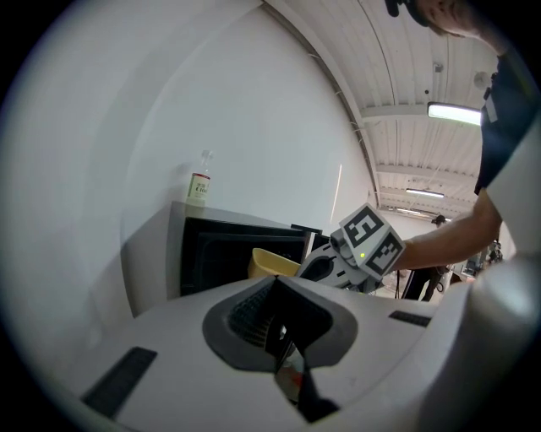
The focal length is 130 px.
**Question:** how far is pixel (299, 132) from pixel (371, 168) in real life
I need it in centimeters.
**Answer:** 292.0 centimeters

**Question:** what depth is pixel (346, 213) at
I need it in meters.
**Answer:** 1.805 meters

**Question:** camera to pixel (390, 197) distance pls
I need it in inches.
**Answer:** 147.8 inches

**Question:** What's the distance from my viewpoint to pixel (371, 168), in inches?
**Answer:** 102.5 inches

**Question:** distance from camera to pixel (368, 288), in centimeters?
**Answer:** 15.4 centimeters

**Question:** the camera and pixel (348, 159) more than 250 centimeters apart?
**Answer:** no

